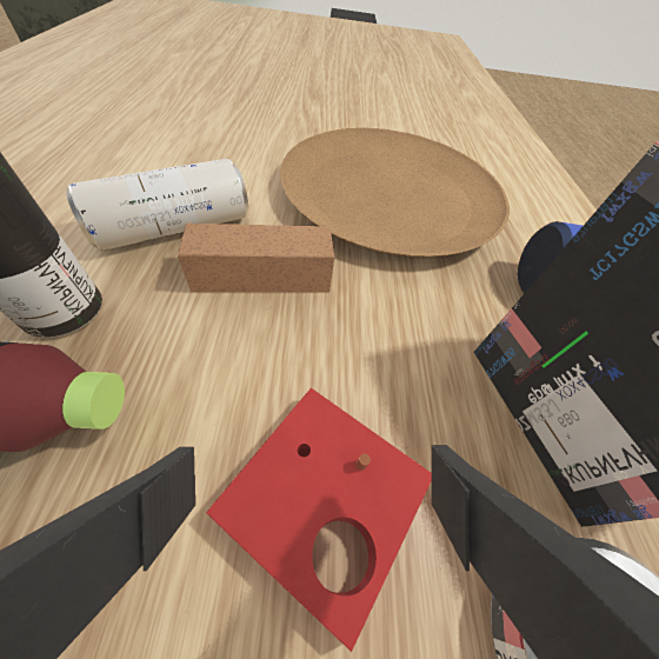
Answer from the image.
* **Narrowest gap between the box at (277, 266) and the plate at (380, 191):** 1.5 centimetres
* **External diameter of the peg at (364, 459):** 0.6 centimetres
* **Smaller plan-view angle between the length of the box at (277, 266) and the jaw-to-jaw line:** 5°
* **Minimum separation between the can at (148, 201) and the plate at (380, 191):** 4.0 centimetres
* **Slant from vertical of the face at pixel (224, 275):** 0°
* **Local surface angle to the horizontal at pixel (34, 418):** 61°
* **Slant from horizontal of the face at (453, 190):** 1°
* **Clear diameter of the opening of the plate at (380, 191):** 24.7 centimetres
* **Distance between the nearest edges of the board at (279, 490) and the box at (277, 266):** 9.8 centimetres
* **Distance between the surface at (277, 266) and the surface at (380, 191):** 19.4 centimetres
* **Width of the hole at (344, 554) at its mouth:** 3.1 centimetres
